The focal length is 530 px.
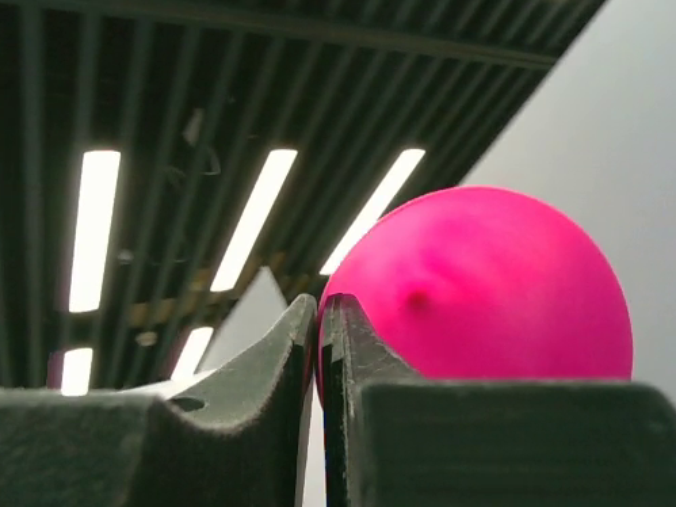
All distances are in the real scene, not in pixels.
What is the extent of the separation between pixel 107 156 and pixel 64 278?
92.5 centimetres

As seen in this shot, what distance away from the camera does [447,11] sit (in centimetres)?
209.5

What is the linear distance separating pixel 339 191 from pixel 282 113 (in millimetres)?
779

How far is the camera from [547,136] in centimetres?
68.5

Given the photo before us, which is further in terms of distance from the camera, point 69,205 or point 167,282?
point 167,282

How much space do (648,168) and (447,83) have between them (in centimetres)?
208.1

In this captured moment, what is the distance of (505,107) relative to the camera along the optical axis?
9.304ft

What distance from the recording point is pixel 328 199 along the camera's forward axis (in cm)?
308.4

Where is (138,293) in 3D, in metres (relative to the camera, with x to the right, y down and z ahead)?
(-1.167, 0.234, 3.153)

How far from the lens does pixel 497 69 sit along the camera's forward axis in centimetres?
255.5

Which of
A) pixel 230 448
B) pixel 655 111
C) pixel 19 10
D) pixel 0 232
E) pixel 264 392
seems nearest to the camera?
pixel 230 448

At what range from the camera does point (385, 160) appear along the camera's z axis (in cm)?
291.6

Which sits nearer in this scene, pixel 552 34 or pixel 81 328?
pixel 552 34

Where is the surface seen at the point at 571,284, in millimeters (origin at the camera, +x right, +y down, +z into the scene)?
(66, 9, 150)

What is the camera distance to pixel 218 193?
267.6 centimetres

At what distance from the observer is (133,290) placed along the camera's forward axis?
3062mm

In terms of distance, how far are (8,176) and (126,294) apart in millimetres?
1118

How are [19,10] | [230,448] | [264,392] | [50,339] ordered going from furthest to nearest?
[50,339] > [19,10] > [264,392] > [230,448]

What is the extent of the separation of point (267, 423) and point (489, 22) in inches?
96.55

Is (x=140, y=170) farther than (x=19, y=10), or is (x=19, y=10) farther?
(x=140, y=170)

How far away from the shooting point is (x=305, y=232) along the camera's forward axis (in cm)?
329.3

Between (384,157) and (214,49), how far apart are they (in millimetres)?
1150

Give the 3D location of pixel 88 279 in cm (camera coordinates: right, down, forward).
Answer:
(-127.4, 13.5, 274.8)
